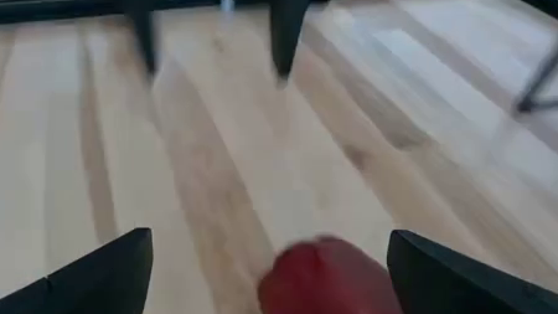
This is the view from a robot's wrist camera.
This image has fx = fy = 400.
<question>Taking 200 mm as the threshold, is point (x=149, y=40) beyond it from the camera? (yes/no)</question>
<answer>no</answer>
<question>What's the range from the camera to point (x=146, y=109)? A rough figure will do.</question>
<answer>329 mm</answer>
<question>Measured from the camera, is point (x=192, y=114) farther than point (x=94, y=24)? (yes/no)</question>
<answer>no</answer>
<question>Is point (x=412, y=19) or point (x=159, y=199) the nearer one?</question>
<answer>point (x=159, y=199)</answer>
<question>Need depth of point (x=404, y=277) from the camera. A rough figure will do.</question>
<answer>100 mm</answer>
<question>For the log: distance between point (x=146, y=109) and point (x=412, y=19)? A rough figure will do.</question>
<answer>359 mm</answer>
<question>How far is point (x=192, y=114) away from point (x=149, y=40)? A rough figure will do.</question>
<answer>201 mm</answer>
